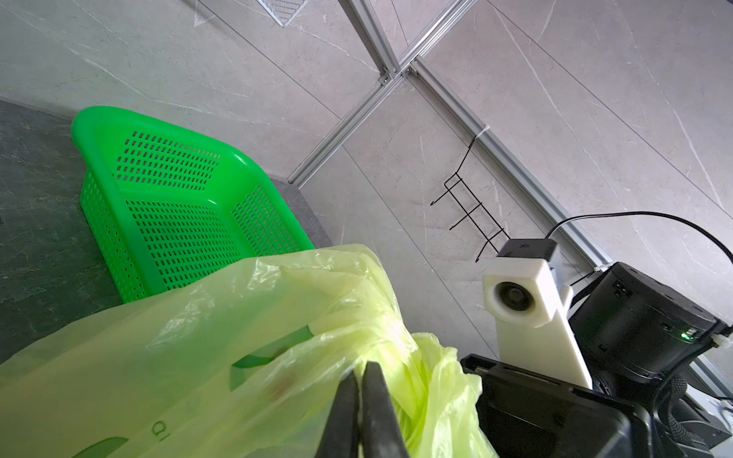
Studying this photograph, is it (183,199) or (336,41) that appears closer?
(183,199)

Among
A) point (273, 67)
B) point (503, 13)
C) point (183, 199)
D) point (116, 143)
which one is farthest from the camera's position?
point (503, 13)

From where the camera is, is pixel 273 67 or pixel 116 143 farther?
pixel 273 67

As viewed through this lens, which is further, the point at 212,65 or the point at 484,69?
the point at 484,69

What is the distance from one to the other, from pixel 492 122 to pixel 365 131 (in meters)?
0.34

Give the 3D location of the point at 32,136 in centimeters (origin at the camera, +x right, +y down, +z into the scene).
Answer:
(-39.5, -10.2, 32.0)

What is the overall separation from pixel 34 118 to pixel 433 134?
73.6 centimetres

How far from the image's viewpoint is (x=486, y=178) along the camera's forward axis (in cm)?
70.6

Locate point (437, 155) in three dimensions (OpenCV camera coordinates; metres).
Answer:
(0.190, -0.187, 0.752)

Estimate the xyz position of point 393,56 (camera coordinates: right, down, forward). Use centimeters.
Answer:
(6.6, -40.6, 69.4)

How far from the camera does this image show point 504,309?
5.63 inches

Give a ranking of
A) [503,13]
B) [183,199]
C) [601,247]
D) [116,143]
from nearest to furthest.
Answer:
[116,143]
[183,199]
[601,247]
[503,13]

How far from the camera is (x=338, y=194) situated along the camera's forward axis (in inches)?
33.74

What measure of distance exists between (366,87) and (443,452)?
0.81 m

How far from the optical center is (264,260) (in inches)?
5.84

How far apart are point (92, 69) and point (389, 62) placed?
0.58 m

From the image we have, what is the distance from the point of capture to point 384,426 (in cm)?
6.3

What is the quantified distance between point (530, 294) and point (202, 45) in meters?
0.54

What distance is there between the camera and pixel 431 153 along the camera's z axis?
758 millimetres

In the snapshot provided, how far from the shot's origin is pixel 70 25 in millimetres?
324

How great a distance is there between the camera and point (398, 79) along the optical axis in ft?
2.58

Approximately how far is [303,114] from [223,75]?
22.9 centimetres

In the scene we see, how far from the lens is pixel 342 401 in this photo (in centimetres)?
7.3
